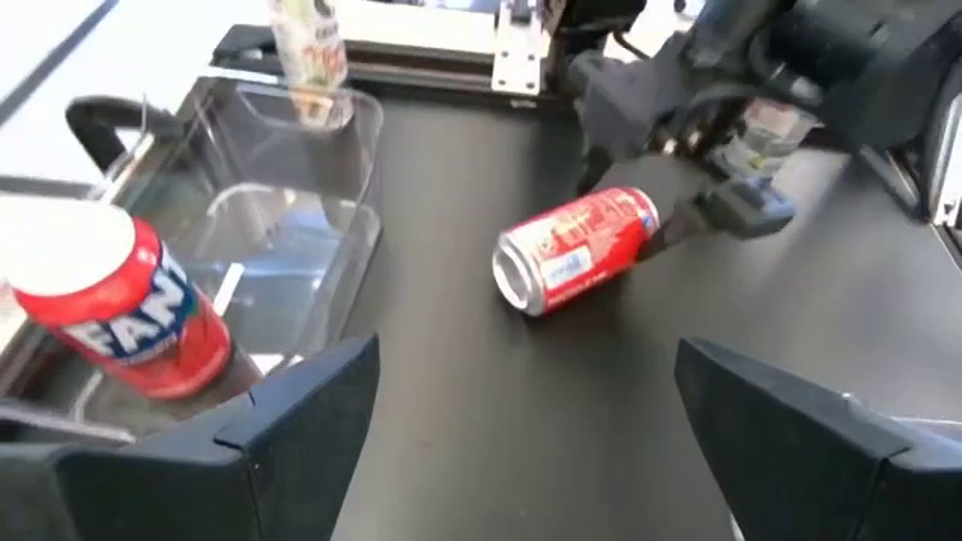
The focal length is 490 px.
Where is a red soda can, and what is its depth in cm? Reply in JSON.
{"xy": [114, 299], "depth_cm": 23.1}
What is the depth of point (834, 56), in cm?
21.9
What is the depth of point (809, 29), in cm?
22.6
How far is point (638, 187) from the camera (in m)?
0.47
